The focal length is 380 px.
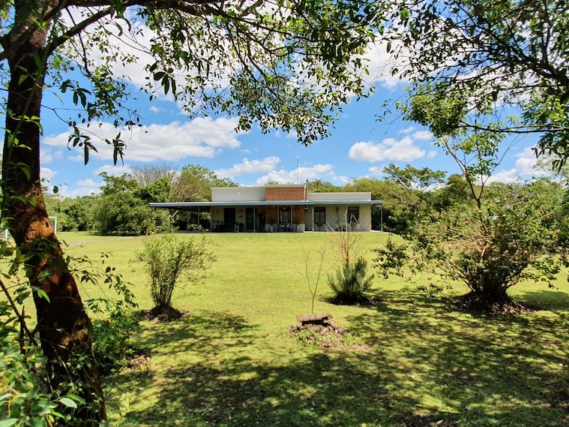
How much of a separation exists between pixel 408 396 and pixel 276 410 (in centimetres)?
138

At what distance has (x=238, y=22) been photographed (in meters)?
3.72

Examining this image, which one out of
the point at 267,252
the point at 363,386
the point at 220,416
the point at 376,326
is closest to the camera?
the point at 220,416

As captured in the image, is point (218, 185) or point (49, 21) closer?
point (49, 21)

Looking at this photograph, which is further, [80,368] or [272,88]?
[272,88]

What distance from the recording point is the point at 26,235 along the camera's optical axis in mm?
2541

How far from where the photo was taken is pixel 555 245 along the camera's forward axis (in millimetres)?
6939

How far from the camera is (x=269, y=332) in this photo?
20.4 ft

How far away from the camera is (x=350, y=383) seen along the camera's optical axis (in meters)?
4.24

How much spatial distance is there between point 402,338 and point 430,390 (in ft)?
6.46

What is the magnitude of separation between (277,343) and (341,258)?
12.3 feet

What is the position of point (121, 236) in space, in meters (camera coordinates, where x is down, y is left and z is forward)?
(1.82, 12.72, 29.83)

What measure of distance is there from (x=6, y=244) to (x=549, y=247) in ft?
26.4

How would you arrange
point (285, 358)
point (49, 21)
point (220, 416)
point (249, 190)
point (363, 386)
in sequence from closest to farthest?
point (49, 21) < point (220, 416) < point (363, 386) < point (285, 358) < point (249, 190)

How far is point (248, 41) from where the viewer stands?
4.46m

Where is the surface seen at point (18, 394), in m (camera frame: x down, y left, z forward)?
(0.57, 0.83, 1.20)

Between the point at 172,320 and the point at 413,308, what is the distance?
4.95 m

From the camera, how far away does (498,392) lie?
157 inches

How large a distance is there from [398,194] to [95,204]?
98.1ft

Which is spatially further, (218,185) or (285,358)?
(218,185)

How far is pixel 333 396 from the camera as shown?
154 inches

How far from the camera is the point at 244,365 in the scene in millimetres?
4793

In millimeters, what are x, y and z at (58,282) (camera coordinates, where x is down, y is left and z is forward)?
(460, 1502, 2551)
